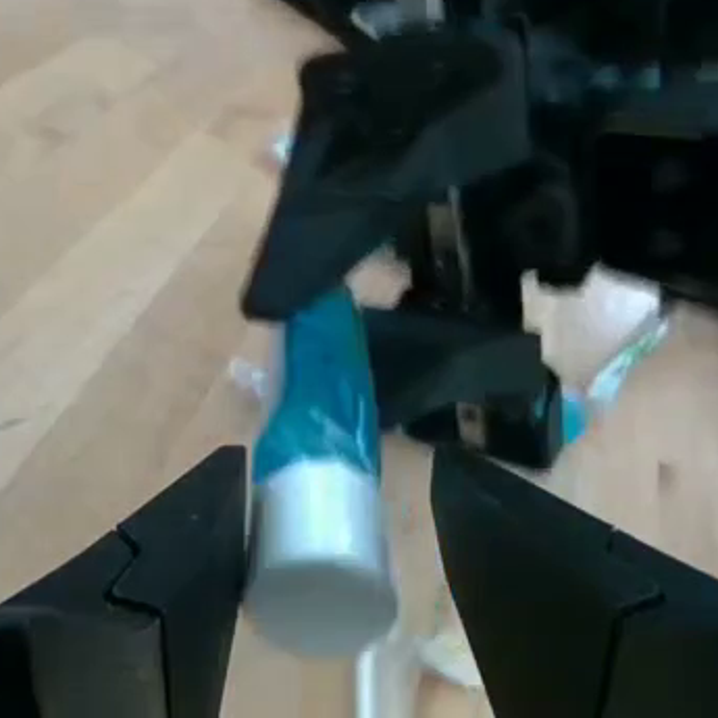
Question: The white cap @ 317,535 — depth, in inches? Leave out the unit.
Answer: 3.7

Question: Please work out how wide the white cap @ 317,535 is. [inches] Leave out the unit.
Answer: 0.8

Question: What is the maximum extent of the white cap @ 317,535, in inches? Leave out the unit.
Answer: 1.1

